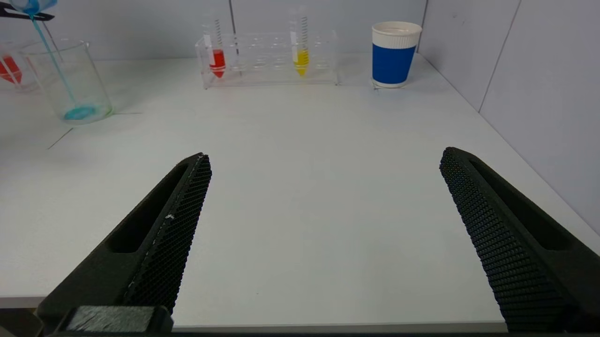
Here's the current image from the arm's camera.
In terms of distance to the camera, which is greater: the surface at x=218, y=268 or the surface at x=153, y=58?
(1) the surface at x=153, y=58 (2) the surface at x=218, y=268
(1) the surface at x=153, y=58
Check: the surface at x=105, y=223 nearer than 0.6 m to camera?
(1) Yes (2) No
(1) Yes
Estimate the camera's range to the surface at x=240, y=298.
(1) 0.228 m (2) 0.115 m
(1) 0.228 m
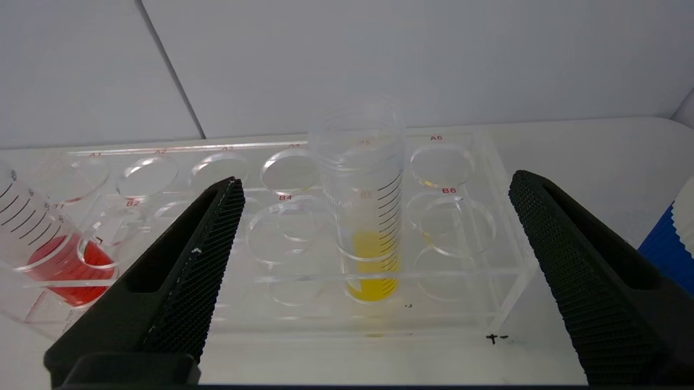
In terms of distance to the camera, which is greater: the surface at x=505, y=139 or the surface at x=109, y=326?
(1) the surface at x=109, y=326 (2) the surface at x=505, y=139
(2) the surface at x=505, y=139
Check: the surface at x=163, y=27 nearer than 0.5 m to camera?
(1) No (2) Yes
(2) Yes
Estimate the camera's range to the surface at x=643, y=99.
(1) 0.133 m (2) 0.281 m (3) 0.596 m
(2) 0.281 m
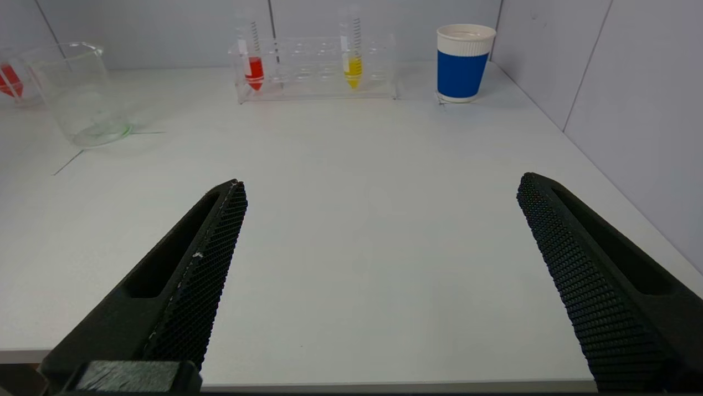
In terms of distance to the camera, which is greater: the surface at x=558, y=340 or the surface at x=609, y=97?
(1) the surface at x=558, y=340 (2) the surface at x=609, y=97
(2) the surface at x=609, y=97
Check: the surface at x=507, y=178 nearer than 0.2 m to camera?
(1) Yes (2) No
(2) No
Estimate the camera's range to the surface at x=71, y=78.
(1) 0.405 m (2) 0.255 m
(1) 0.405 m
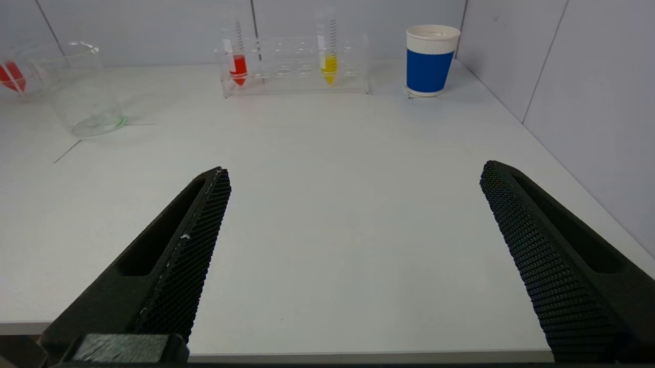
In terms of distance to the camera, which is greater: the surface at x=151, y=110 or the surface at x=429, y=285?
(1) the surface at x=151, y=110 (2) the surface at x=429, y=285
(1) the surface at x=151, y=110
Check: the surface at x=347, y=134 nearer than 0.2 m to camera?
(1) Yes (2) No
(2) No
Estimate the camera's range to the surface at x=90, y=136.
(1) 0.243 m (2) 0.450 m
(2) 0.450 m
